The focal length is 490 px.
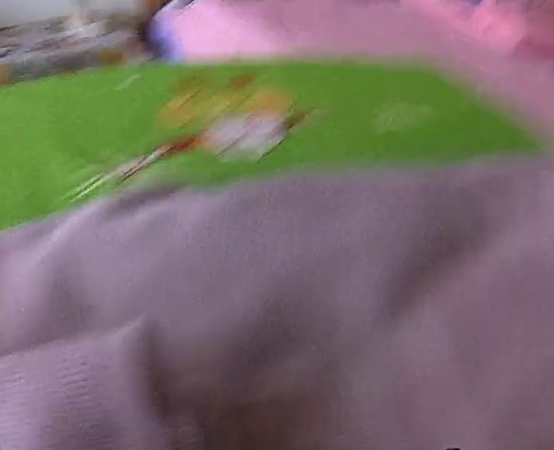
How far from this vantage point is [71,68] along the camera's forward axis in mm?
1041

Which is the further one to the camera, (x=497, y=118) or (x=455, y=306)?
(x=497, y=118)

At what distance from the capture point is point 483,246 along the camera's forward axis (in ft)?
0.727

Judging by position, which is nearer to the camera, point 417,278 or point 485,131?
point 417,278

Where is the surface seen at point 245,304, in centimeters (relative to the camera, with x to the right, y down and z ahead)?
(-1.1, 2.7, 16.6)

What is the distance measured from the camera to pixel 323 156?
33.3cm

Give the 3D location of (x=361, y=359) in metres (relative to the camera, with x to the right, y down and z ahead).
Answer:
(0.029, 0.045, 0.163)

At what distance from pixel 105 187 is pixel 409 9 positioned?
1.351 m

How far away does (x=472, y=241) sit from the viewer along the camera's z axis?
0.723 ft

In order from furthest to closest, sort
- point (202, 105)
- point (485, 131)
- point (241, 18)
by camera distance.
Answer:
point (241, 18) → point (485, 131) → point (202, 105)

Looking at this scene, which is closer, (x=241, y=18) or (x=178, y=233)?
(x=178, y=233)

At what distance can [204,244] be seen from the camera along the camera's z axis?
179mm

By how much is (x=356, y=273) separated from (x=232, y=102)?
0.236 m

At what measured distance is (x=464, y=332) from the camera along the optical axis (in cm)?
18.1

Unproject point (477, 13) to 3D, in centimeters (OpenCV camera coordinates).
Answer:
(58.9, -64.2, 127.7)

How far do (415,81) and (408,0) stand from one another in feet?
3.904

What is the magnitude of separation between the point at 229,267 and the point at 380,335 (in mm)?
59

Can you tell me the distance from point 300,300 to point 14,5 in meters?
1.507

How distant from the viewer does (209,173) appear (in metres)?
0.293

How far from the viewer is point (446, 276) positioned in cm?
20.1

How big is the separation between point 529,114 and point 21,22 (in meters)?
1.371

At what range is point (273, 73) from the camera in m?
0.451

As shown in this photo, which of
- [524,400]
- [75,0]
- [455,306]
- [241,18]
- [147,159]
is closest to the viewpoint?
[524,400]
